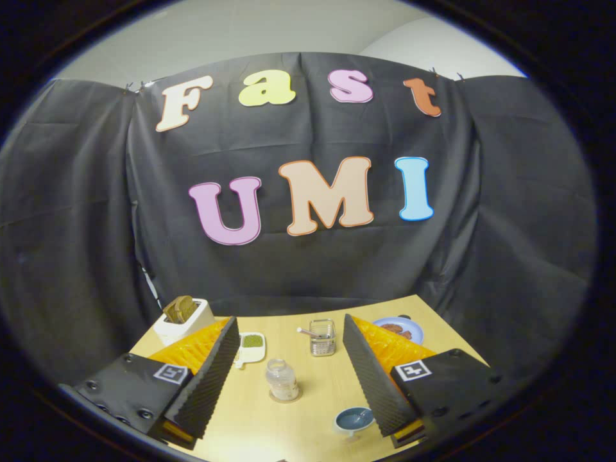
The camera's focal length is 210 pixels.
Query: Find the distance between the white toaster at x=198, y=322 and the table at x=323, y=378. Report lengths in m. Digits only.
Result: 0.393
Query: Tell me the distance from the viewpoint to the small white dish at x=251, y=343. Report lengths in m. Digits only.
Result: 0.551
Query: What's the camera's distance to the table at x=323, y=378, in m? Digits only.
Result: 0.415
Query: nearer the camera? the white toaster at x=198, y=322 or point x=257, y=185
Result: white toaster at x=198, y=322
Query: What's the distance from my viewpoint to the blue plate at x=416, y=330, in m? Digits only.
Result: 0.533
